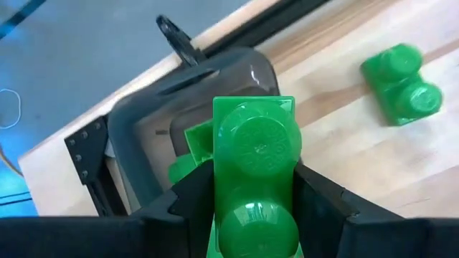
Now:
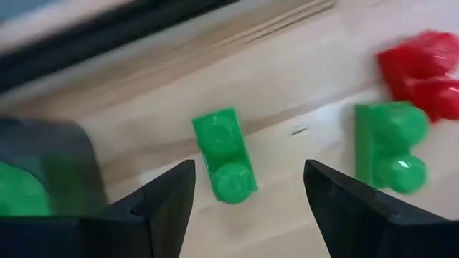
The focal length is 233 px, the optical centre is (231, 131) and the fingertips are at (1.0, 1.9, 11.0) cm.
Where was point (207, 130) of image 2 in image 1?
[395, 54]
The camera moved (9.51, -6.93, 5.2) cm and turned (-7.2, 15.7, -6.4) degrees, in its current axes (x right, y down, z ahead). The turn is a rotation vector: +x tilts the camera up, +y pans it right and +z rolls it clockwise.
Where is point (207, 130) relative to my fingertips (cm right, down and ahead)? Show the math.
Match in image 1: (395, 54)
Lens distortion: small
Without the rotation = (395, 54) rotated by (7.2, -15.7, 6.4) degrees = (326, 47)
Disparity in x = 326 - 207 = 119 px
Pixels from centre = 326 - 231 = 95 px
Depth = (focal length * move right - pixels from centre * move ahead) / disparity = (233 * 9.51 - 95 * 5.2) / 119 = (2215.83 - 494) / 119 = 1721.83 / 119 = 14.5 cm
Right of the camera = (x - centre x) * depth / focal length = (207 - 231) * 14.5 / 233 = -1.5 cm
Down from the camera = (y - centre y) * depth / focal length = (130 - 131) * 14.5 / 233 = -0.1 cm
Offset = (right, down, depth) - fingertips = (-1.5, -0.1, 14.5) - (1.0, 1.9, 11.0) = (-2.5, -2.0, 3.5) cm
If I closed now, would that point be between the fingertips? no
